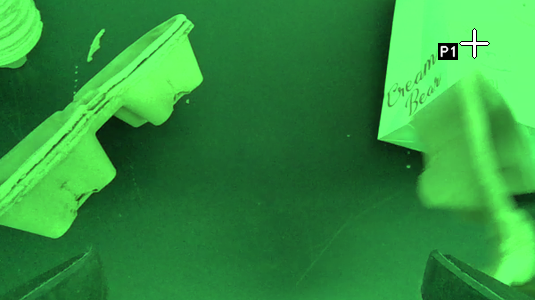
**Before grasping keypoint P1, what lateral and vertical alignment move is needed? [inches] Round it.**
right 7 inches and up 1 inch

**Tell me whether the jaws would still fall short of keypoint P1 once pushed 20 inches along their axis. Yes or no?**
no

